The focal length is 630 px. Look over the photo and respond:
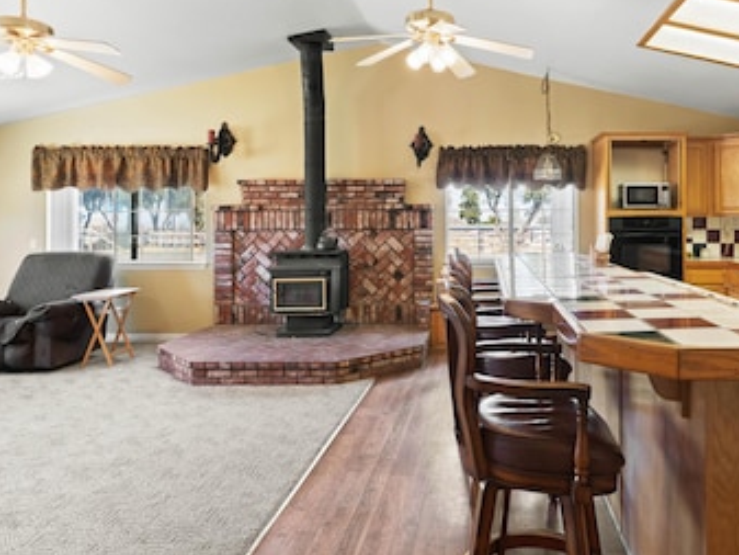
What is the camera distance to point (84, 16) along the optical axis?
4.89 m

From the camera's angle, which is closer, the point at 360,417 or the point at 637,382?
the point at 637,382

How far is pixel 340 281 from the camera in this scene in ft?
19.7

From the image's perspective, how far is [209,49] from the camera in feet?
19.2

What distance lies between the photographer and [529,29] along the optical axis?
457 cm

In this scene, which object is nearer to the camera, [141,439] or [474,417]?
[474,417]

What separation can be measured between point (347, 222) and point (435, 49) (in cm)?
318

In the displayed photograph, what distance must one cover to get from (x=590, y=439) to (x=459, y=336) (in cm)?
43

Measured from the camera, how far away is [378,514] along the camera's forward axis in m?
2.80

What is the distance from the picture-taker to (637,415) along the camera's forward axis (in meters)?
2.01

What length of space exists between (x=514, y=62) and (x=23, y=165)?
5193 millimetres

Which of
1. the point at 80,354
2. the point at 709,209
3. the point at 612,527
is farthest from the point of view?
the point at 80,354

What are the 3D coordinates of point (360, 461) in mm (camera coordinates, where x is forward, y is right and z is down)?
(3404, -12, 945)

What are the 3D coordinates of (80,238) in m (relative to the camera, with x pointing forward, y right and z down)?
(7.20, -2.91, -0.45)

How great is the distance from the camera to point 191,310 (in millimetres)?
6910

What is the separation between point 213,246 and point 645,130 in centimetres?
453

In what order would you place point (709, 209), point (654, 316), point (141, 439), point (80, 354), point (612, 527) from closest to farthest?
point (654, 316) < point (612, 527) < point (141, 439) < point (709, 209) < point (80, 354)

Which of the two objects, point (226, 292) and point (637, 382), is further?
point (226, 292)

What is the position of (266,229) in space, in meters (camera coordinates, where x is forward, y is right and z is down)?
(6.65, -0.98, -0.51)

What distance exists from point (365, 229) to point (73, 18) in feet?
9.73

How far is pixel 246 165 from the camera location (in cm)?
672

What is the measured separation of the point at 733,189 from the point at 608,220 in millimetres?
1133

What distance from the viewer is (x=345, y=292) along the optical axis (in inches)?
246
